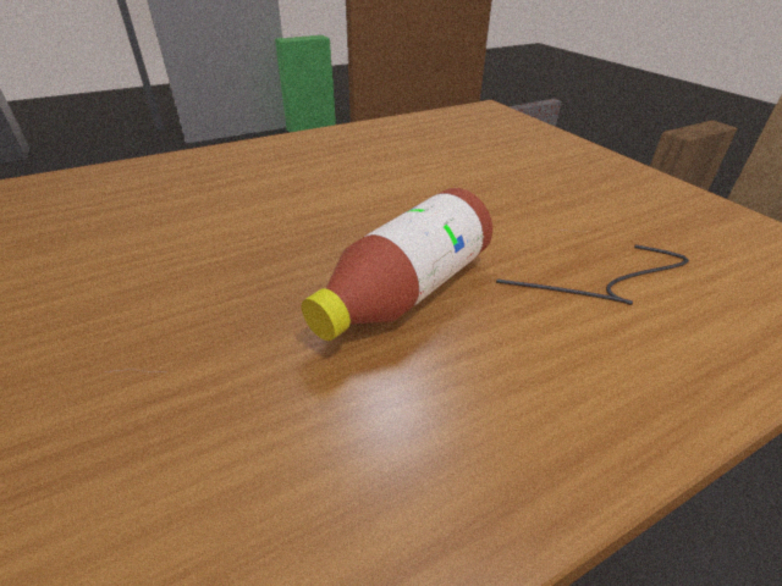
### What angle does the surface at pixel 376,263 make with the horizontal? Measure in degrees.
35

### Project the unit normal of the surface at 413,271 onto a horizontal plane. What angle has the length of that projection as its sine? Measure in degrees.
60

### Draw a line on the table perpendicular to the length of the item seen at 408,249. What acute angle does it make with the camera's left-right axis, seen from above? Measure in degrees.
40

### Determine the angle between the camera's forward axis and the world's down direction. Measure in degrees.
51

